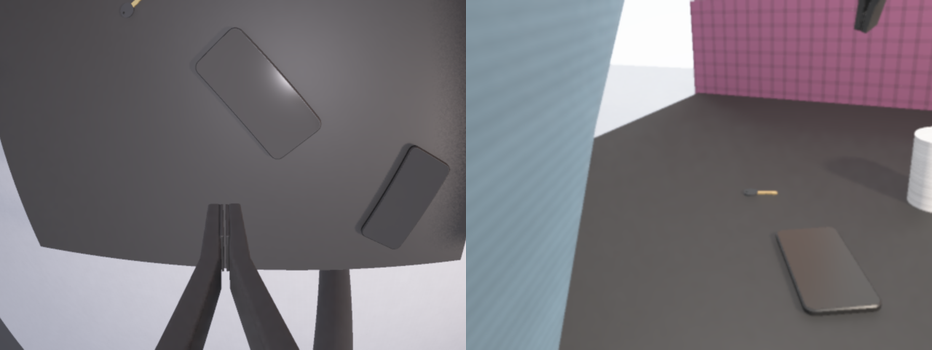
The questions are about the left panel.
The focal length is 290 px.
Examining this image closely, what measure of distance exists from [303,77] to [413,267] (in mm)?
1197

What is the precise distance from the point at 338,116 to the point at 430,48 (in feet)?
0.480

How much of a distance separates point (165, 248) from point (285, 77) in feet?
1.118

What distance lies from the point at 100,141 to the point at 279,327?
0.446 m

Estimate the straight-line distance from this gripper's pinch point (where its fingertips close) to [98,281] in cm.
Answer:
198.9

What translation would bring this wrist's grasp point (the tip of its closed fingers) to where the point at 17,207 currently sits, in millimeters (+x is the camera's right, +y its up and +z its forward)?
(-1590, -223, 1641)

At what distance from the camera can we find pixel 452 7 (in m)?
0.239

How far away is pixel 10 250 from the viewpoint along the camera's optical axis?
2053 millimetres

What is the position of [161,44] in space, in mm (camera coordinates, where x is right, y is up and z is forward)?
(-94, 174, 355)

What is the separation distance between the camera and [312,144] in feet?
1.162

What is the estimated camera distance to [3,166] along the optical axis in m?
1.636

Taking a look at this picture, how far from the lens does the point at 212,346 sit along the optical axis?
1677 mm

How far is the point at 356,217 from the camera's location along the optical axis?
373 mm

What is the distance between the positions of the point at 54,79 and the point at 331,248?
52.6cm

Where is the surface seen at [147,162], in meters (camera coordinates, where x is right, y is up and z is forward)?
(-0.129, 0.019, 0.429)

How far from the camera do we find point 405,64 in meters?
0.286

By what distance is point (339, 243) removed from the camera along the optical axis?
395 mm

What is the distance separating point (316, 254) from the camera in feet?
1.349

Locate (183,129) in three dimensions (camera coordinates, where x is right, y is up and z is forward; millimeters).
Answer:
(-68, 61, 394)

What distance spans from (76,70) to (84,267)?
1726 millimetres
